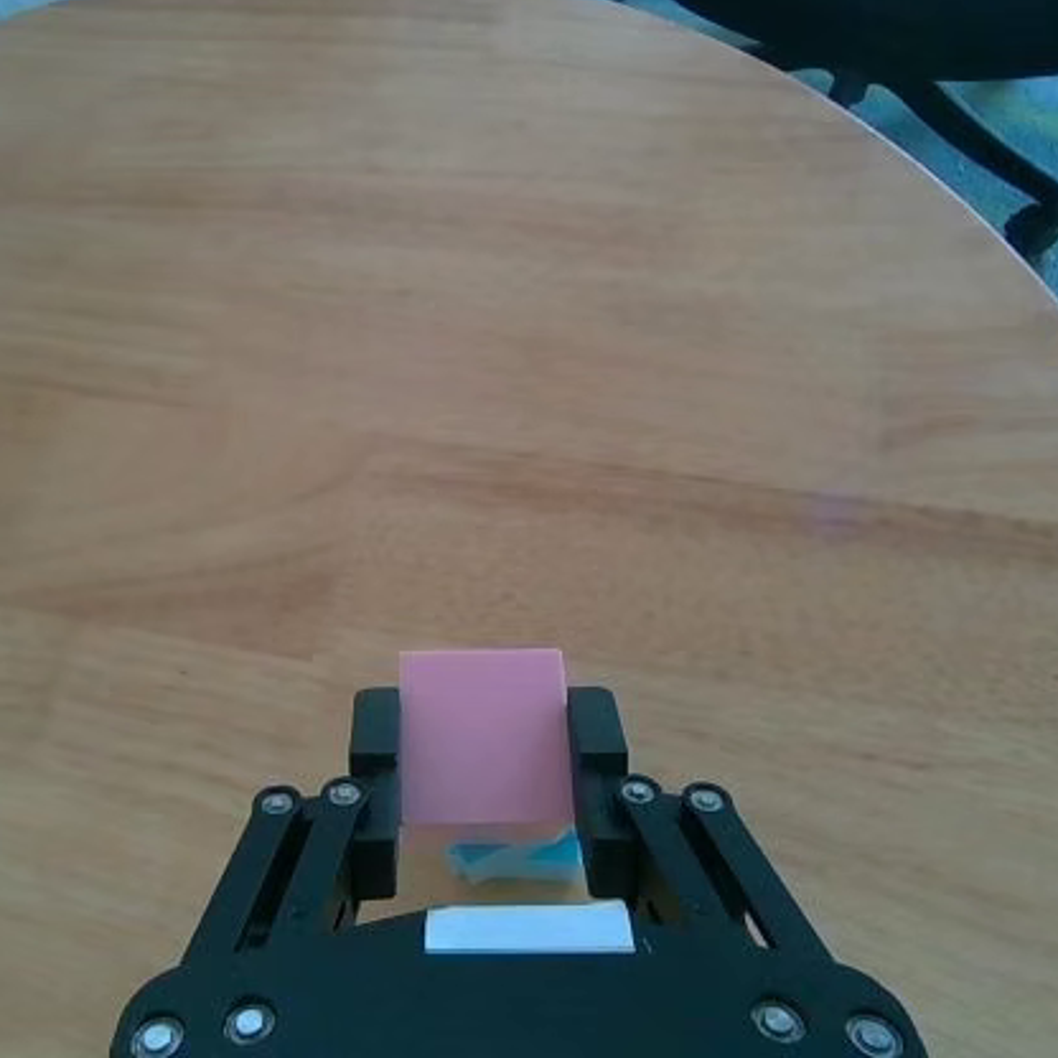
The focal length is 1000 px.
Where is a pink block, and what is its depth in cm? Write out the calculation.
Pixel: (481, 713)
Edges: (485, 652), (485, 825)
Size in the image = 825 - 652 = 173 px
Actual size: about 3.1 cm
Distance = focal length * actual size / size in the image = 1000 * 3.1 / 173 = 17.9 cm
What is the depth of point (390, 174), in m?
0.369
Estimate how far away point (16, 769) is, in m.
0.273
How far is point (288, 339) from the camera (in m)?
0.336
